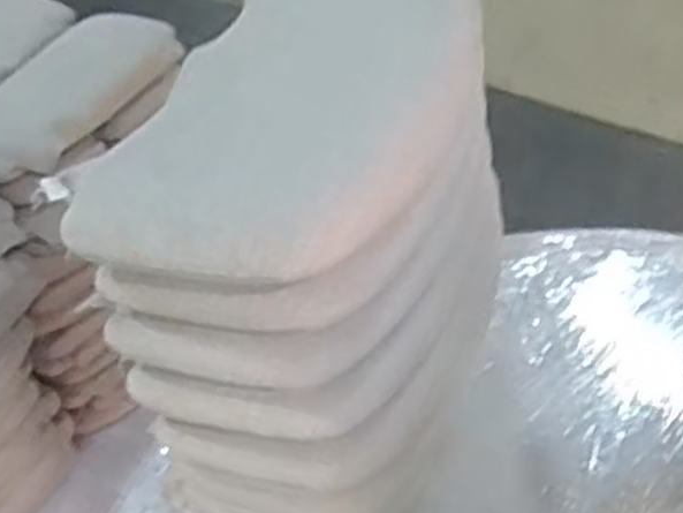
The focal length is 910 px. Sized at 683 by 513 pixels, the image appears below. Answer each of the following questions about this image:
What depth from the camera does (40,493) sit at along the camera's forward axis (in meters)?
1.70

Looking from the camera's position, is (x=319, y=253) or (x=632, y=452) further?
(x=632, y=452)

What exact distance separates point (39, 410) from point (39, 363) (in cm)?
9.9

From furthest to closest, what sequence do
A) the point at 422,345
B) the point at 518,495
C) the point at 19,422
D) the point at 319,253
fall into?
the point at 19,422
the point at 518,495
the point at 422,345
the point at 319,253

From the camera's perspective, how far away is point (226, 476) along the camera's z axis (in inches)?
28.74

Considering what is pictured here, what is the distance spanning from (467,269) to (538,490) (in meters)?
0.27

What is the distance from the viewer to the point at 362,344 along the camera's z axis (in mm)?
663

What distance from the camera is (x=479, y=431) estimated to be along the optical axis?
95.7cm

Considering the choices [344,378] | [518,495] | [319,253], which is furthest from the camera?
[518,495]

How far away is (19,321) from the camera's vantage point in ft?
4.78

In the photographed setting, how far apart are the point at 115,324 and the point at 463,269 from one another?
29.6 centimetres

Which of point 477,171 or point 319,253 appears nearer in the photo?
point 319,253

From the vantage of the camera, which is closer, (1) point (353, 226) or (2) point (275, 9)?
(1) point (353, 226)

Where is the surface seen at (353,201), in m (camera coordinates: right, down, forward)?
(0.008, -0.034, 0.577)

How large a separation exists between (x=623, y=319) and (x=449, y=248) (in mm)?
429

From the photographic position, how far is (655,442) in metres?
0.94

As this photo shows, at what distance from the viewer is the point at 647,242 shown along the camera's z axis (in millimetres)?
1193

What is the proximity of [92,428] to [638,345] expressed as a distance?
1.12 m

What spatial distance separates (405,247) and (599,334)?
49.7 cm

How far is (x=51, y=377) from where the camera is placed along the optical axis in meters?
1.63

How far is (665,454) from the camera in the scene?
930 mm

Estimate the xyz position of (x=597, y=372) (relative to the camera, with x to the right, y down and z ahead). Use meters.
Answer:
(0.298, 0.135, 1.032)

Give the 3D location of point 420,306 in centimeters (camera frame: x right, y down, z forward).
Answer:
(6.5, 4.0, 73.3)
